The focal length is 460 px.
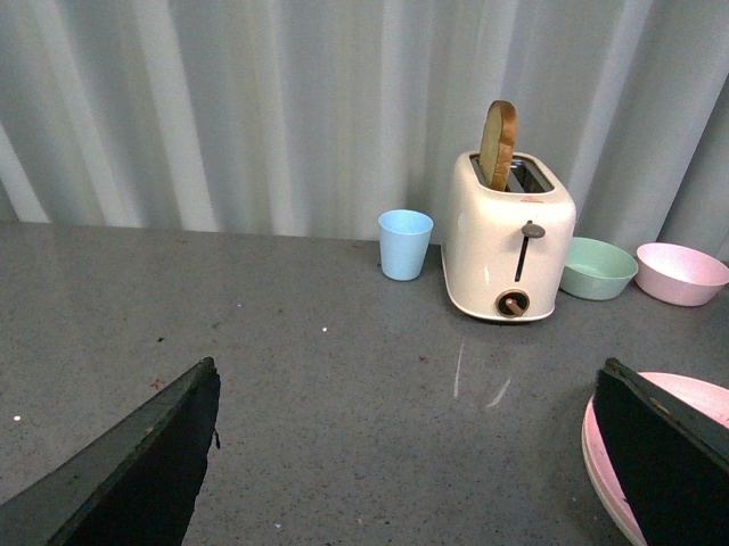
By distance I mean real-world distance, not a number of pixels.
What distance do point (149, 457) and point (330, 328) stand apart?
500 millimetres

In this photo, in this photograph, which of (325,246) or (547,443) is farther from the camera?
(325,246)

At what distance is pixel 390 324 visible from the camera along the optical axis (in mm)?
578

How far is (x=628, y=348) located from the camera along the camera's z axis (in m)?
0.561

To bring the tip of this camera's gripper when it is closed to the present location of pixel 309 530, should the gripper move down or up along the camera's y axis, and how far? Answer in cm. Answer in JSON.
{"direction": "down", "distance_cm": 17.2}

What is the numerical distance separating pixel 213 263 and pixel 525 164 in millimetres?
486

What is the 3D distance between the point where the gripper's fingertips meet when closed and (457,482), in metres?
0.333

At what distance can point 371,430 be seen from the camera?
1.419 ft

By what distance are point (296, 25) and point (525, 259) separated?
435 mm

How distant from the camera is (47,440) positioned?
1.339 feet

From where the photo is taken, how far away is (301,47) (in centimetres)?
63.1

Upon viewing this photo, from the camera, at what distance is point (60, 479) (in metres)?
0.063

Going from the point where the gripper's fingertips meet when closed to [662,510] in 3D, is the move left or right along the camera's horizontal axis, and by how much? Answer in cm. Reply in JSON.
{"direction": "right", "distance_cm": 4.5}

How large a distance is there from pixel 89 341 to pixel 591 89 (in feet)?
2.425

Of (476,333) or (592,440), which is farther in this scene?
(476,333)

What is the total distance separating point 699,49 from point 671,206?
248mm

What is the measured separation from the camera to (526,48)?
632 mm

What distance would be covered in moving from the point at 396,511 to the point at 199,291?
15.88 inches

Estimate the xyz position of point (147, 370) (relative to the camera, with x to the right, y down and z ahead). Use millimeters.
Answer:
(-235, 99, 491)

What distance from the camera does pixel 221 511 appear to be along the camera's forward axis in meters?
0.358

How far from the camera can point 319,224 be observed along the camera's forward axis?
0.787 m

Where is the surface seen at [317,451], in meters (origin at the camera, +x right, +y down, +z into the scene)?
(-0.042, 0.155, 0.411)

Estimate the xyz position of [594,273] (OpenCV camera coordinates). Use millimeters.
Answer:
(361, -10, 709)

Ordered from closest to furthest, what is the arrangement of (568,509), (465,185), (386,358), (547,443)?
(568,509) → (547,443) → (386,358) → (465,185)

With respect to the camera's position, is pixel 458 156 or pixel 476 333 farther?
pixel 458 156

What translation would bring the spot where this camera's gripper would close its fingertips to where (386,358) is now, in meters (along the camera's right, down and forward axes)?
(0.017, 0.070, 0.421)

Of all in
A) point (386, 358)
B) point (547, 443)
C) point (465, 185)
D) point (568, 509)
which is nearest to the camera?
point (568, 509)
